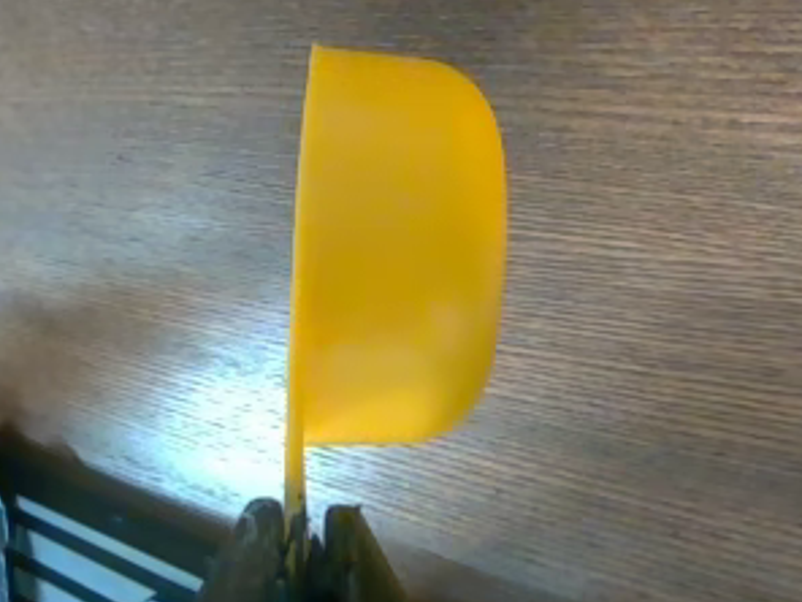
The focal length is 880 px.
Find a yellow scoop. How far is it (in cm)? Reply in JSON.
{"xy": [405, 199], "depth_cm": 10.1}
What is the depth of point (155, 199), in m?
0.30
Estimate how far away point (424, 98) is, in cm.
10.5
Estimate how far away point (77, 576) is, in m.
0.34
